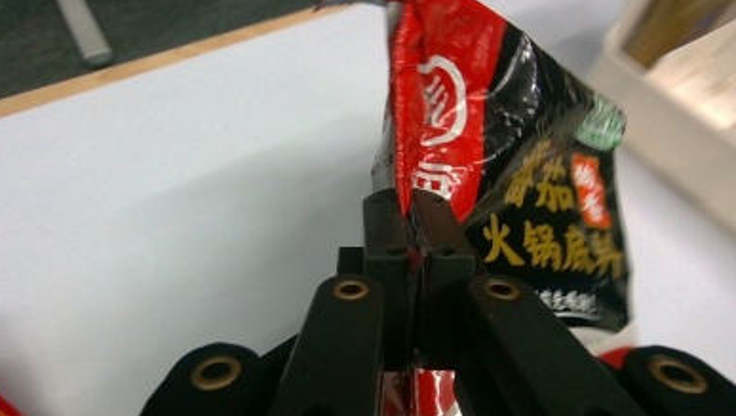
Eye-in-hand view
Is the separation between pixel (552, 185) and the camera under 12 inches?
Answer: Yep.
Find out if pixel (293, 0) is farther than 40 inches from the camera
Answer: Yep.
Compared with pixel (2, 166), is pixel (601, 236) farther from the camera?
Answer: Nope.
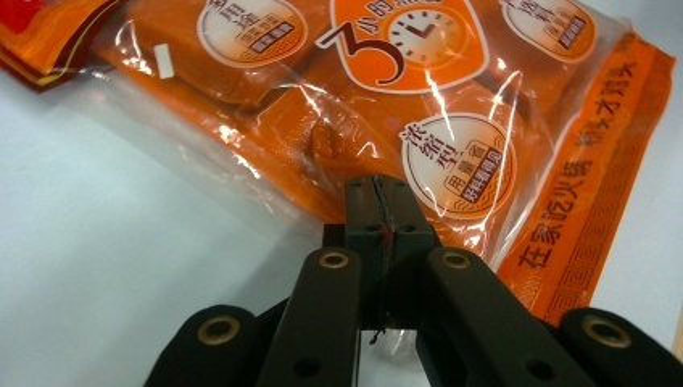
Is the separation between pixel (509, 253) and the camera under 8 inches?
Answer: Yep.
Find out if pixel (231, 128) is farther than 2.4 inches from the camera
Answer: Yep.
Compared with pixel (247, 286), is pixel (674, 203) farther from the camera?
Answer: Yep.
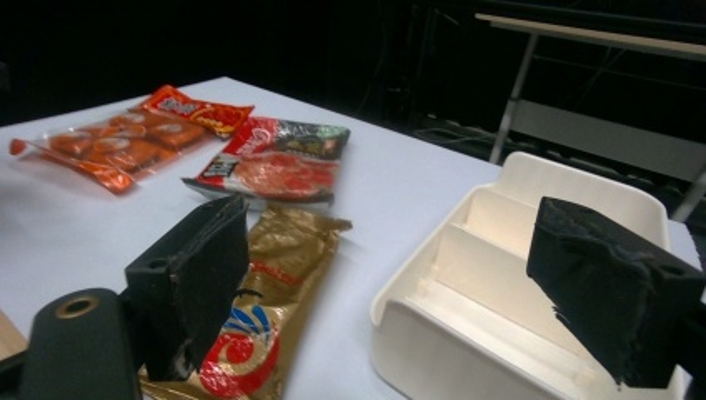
Is the separation between pixel (490, 139) and the camera under 57 inches?
Answer: Nope.
Find out if pixel (383, 97) is farther than 31 inches from the camera
Answer: Yep.
Compared with pixel (660, 187), is pixel (435, 117) farther from the camera?
Answer: Yep.
